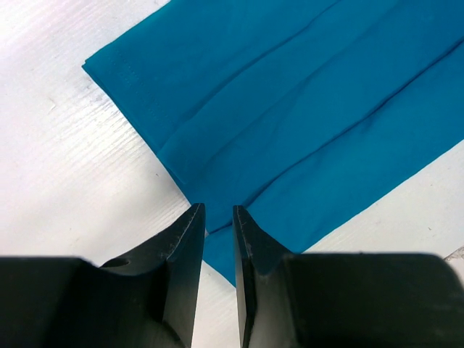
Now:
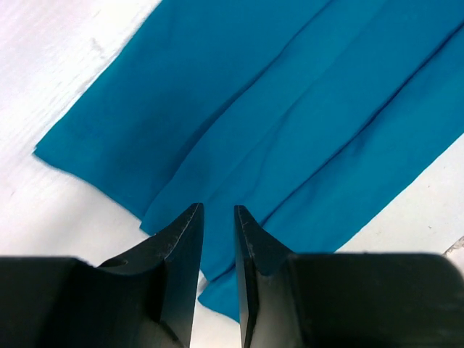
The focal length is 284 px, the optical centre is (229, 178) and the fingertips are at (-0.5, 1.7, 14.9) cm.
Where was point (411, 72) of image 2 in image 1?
[423, 67]
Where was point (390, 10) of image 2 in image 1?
[407, 9]
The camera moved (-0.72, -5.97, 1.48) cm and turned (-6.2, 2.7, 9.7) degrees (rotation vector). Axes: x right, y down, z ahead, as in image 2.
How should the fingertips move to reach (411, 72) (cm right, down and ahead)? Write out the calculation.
Match in image 1: (423, 67)
Lens distortion: small
With the camera's turn undone = (423, 67) rotated by (6.2, -2.7, -9.7) degrees = (390, 2)
Disparity in y = 2 - 72 = -70 px
Pixels from centre = 2 - 178 = -176 px
Depth = (focal length * move down - pixels from centre * move ahead) / disparity = (284 * (-5.97) - (-176) * 1.48) / (-70) = (-1695.48 - (-260.48)) / (-70) = -1435 / (-70) = 20.5 cm
Right of the camera ≈ 13.3 cm
Down from the camera ≈ -7.8 cm
Offset = (right, down, depth) - fingertips = (13.3, -7.8, 20.5) - (-0.5, 1.7, 14.9) = (13.8, -9.5, 5.6) cm
Between the fingers? no
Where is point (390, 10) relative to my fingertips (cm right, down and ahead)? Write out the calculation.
Match in image 1: (407, 9)
Lens distortion: small
With the camera's turn undone = (407, 9) rotated by (6.2, -2.7, -9.7) degrees = (367, -59)
Disparity in y = -59 - 10 = -69 px
Pixels from centre = -59 - 178 = -237 px
Depth = (focal length * move down - pixels from centre * move ahead) / disparity = (284 * (-5.97) - (-237) * 1.48) / (-69) = (-1695.48 - (-350.76)) / (-69) = -1344.72 / (-69) = 19.5 cm
Right of the camera ≈ 11.2 cm
Down from the camera ≈ -11.7 cm
Offset = (right, down, depth) - fingertips = (11.2, -11.7, 19.5) - (-0.5, 1.7, 14.9) = (11.7, -13.4, 4.6) cm
Between the fingers? no
